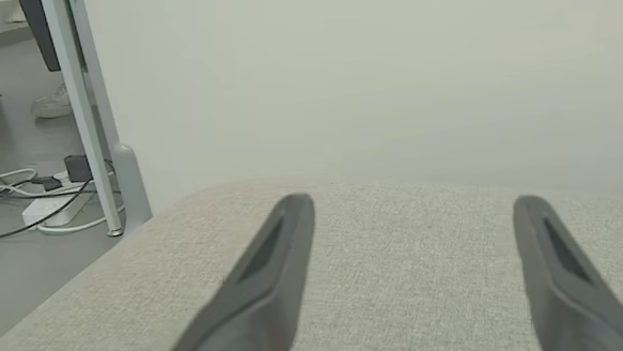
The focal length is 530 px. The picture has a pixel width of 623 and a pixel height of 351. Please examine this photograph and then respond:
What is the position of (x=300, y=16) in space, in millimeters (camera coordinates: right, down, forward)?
(-10, -217, 738)

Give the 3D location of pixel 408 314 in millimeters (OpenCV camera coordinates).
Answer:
(56, 80, 295)

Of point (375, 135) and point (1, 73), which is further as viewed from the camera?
point (1, 73)

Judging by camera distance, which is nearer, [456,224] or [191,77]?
[456,224]

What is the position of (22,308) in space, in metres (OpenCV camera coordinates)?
(-0.490, 0.233, 1.024)

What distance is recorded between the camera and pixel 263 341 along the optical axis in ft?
0.264

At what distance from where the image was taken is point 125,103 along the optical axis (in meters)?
0.931

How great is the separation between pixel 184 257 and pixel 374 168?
0.443m

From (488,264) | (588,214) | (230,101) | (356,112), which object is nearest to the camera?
(488,264)

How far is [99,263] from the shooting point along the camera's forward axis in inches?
17.09

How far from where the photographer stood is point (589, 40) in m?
0.593

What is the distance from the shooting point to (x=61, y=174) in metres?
1.423

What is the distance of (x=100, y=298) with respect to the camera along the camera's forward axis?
14.84 inches

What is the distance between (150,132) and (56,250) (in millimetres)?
410

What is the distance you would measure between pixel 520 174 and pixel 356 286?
46.8 cm

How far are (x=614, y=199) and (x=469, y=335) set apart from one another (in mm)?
211

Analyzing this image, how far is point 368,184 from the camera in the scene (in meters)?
0.472

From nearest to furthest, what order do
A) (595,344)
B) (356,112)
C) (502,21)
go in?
(595,344) → (502,21) → (356,112)

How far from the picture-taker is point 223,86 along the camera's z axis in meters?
0.840

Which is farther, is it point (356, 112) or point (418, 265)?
point (356, 112)

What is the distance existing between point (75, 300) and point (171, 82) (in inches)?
21.35

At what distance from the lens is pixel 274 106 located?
82.0cm

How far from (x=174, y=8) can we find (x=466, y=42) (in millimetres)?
427
